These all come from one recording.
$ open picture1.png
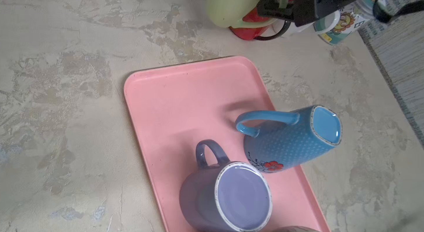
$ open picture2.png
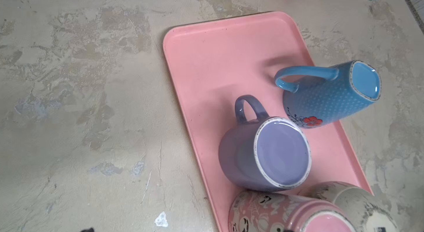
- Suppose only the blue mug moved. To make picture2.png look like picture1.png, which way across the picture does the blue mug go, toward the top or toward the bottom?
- Toward the bottom.
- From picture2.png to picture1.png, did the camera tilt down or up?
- Up.
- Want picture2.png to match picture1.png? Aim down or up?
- Up.
